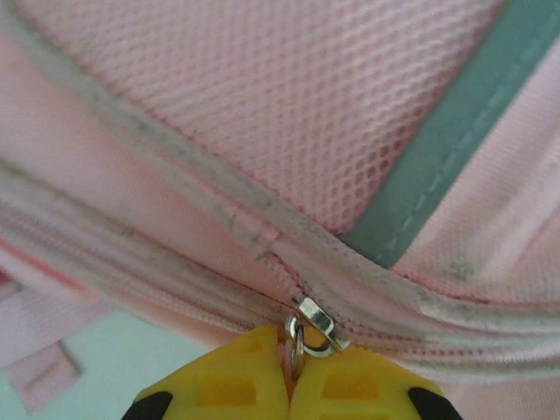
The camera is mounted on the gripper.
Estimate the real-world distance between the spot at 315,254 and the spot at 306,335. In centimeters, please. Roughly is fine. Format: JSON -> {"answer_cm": 2}
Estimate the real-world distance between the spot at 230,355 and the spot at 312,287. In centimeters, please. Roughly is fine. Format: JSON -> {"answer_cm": 2}
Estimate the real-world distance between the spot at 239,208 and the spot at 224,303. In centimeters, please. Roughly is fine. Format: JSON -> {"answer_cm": 3}
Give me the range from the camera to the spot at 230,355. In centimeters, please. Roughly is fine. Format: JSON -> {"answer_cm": 8}
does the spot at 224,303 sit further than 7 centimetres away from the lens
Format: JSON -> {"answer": true}
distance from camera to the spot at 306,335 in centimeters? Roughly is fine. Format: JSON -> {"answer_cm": 9}
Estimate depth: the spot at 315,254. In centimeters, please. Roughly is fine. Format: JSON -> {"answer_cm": 8}
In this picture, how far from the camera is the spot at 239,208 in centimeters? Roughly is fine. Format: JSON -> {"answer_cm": 8}
